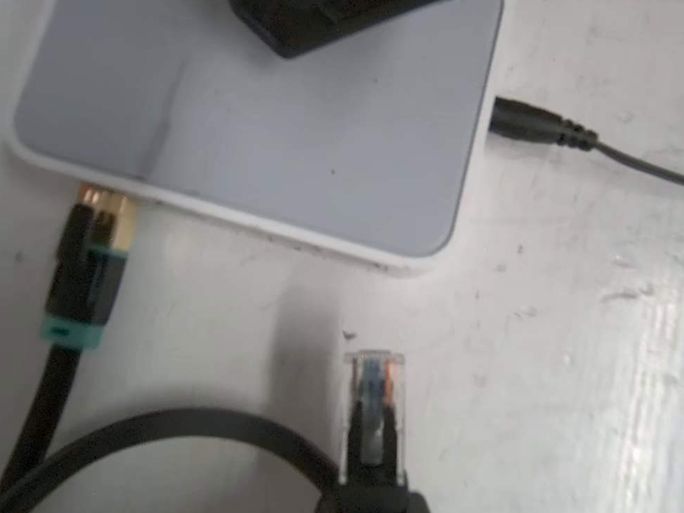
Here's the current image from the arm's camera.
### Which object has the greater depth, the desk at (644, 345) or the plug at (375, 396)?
The more distant is the desk.

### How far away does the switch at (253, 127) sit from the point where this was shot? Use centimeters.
Maybe 10.3 cm.

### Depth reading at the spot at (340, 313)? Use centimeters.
About 11.9 cm.

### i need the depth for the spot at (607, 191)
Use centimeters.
11.8 cm.

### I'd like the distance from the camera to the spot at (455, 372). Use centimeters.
About 11.5 cm from the camera.

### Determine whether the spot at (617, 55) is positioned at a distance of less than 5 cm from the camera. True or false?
false

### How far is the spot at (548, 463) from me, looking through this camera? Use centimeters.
That's 11.2 cm.

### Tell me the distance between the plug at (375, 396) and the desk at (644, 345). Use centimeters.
Straight line: 7.4 cm.

